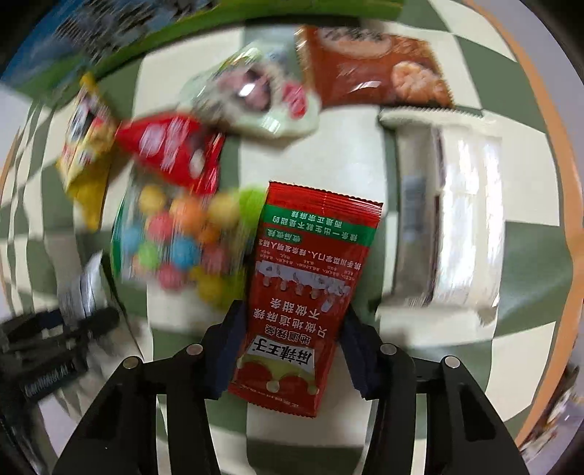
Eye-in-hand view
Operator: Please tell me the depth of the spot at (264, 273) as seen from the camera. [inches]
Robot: About 3.8in from the camera.
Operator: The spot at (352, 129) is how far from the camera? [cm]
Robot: Close to 11.2cm.
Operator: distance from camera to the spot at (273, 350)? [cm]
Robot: 10.0cm.
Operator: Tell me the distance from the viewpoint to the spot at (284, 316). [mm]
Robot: 97mm, roughly.
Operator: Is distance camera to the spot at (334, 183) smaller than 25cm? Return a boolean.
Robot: True
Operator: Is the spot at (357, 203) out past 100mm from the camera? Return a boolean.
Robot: False
